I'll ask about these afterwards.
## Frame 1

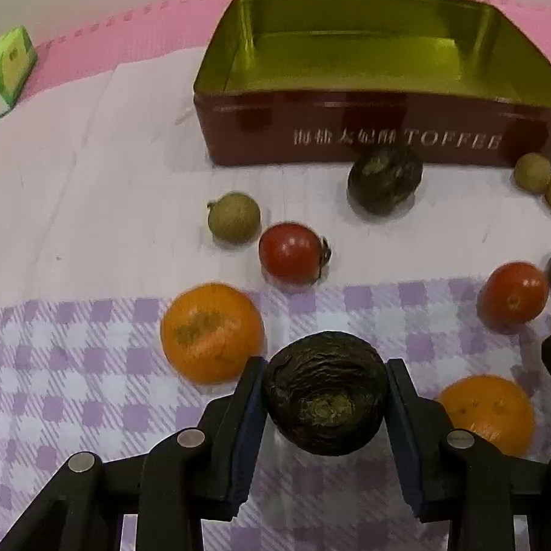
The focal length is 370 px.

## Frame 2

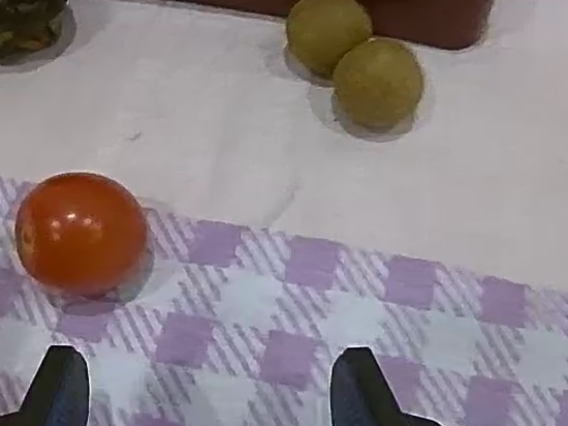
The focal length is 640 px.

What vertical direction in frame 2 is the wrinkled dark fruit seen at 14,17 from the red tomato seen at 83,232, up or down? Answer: Up.
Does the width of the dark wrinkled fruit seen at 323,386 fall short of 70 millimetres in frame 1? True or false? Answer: True.
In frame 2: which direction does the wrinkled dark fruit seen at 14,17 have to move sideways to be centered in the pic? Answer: Right.
